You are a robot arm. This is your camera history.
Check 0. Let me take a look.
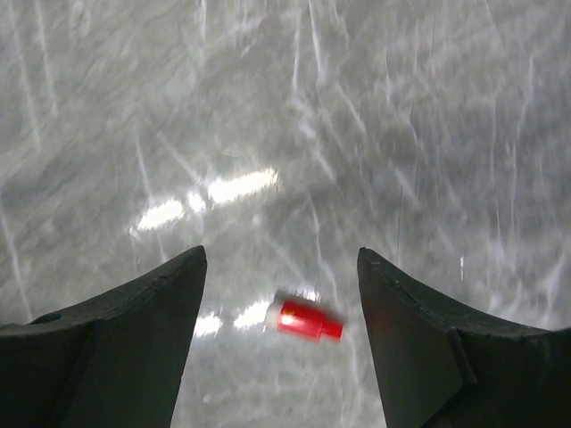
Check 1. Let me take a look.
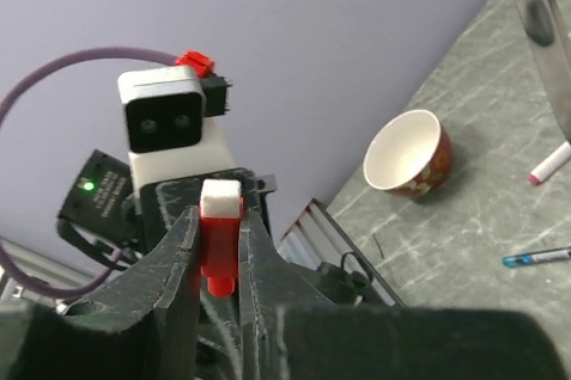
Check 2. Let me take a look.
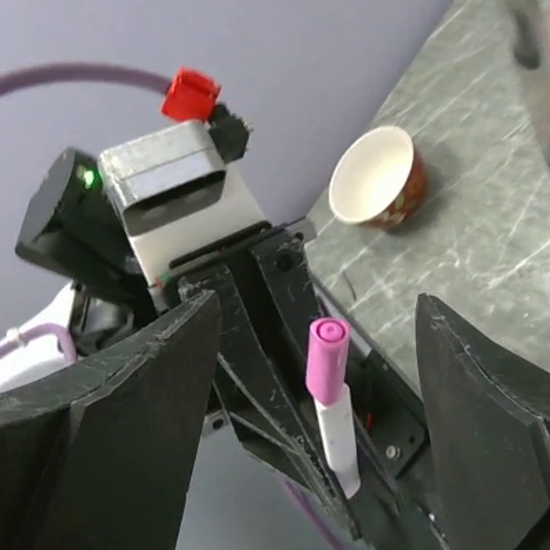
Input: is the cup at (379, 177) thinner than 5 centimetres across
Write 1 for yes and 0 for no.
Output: 0
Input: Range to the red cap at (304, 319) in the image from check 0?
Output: about 18.5 centimetres
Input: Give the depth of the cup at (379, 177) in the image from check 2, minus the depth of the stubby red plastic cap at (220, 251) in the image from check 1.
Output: 48.7 centimetres
